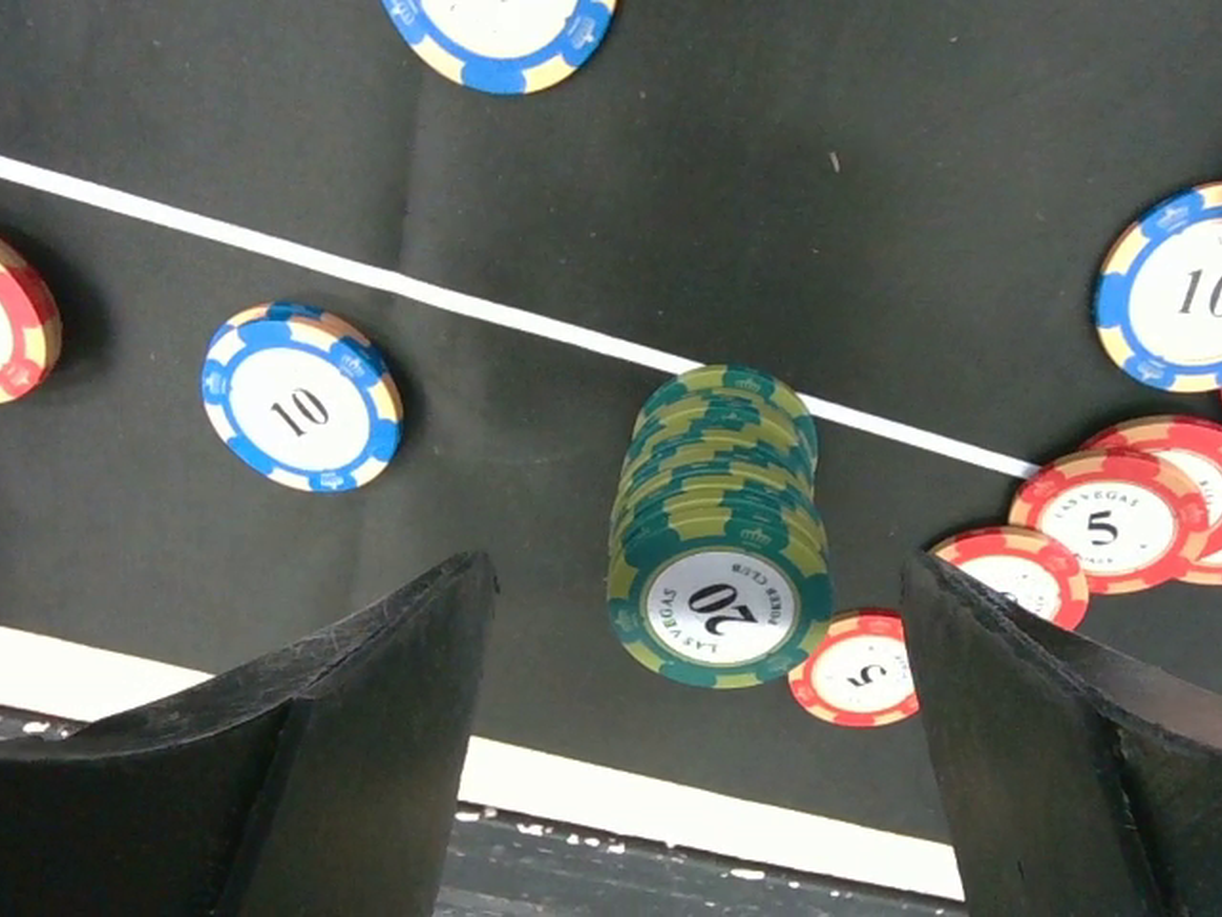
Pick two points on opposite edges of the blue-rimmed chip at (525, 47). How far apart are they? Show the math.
Actual size: about 3.1 cm
Endpoints: (413, 47), (596, 47)
Size in the image = 596 - 413 = 183 px
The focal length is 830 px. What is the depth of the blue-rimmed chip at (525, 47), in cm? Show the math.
Distance = focal length * actual size / size in the image = 830 * 3.1 / 183 = 14.1 cm
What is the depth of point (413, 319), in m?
0.167
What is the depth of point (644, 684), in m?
0.222
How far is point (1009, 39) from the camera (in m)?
0.136
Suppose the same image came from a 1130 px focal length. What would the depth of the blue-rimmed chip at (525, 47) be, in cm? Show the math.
Distance = focal length * actual size / size in the image = 1130 * 3.1 / 183 = 19.1 cm
